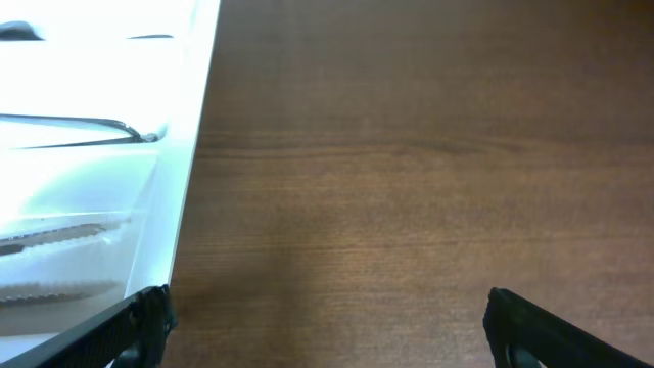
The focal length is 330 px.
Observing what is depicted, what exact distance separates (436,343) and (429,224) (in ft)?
0.238

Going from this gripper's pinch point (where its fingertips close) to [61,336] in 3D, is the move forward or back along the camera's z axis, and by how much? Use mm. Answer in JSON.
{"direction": "back", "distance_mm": 31}

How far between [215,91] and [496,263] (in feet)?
0.827

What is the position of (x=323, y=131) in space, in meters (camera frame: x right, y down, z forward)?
(0.000, -0.041, 0.263)

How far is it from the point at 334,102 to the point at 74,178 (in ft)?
0.662

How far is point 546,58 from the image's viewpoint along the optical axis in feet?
1.053

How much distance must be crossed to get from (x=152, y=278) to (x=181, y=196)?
0.043 meters

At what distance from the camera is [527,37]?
0.340 m

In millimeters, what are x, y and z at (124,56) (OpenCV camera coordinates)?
(-149, -94, 246)

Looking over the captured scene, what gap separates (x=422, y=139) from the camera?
0.260 meters

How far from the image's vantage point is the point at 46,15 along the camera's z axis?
1.031ft

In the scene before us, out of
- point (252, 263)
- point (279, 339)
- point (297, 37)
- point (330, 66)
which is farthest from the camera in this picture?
point (297, 37)

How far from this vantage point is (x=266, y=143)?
0.254 metres

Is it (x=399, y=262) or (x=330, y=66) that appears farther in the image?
(x=330, y=66)

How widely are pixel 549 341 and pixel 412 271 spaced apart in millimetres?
135

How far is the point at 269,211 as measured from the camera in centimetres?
22.3

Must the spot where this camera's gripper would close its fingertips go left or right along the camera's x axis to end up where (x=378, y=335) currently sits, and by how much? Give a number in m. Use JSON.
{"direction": "right", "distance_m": 0.030}

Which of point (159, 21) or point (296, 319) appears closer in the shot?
point (296, 319)

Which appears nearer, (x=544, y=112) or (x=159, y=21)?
(x=544, y=112)

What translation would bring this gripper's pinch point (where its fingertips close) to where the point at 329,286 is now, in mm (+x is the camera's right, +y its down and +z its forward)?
(3, 26, 101)

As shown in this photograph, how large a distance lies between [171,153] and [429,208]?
0.546 feet

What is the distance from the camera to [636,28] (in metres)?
0.354

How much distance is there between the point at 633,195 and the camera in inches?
9.23

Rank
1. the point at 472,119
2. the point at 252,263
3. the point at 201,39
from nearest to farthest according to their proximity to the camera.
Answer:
the point at 252,263 < the point at 201,39 < the point at 472,119

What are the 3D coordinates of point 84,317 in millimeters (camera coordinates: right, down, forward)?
(-132, 74, 181)

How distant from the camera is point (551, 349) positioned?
6.8 cm

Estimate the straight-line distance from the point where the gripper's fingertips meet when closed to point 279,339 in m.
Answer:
0.101
